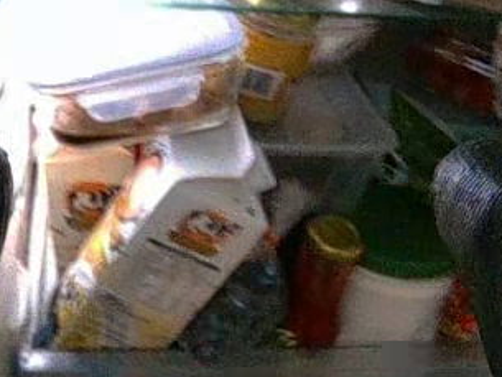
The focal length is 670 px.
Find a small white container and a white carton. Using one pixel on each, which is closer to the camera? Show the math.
Small white container: at (385, 310), depth ~ 46.8 cm
White carton: at (183, 221), depth ~ 39.5 cm
Comparison: 39.5 < 46.8
Answer: white carton
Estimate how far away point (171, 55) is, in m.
0.380
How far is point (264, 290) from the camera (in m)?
0.442
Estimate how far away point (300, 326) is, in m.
0.468
